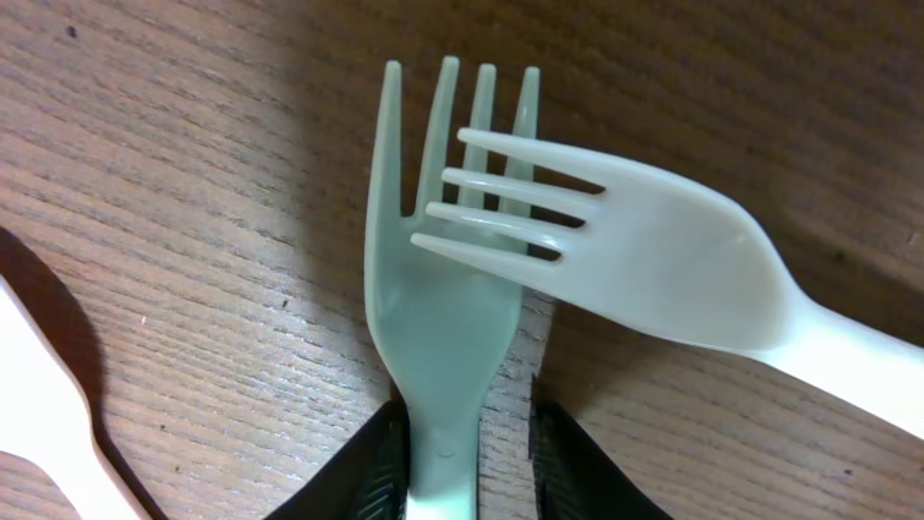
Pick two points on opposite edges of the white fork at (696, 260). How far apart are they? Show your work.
Actual span ≈ 2.4 cm
Endpoints: (667, 338), (722, 195)
Span in the image = √((722 − 667)² + (338 − 195)²) = 153 px
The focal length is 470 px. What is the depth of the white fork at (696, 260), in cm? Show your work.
Distance from the camera = focal length × actual span ÷ span in the image = 470 × 2.4 ÷ 153 = 7.4 cm
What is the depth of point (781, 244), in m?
0.075
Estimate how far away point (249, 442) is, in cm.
10.1
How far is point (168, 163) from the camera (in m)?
0.074
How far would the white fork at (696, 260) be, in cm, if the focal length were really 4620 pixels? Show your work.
Distance from the camera = focal length × actual span ÷ span in the image = 4620 × 2.4 ÷ 153 = 72.5 cm
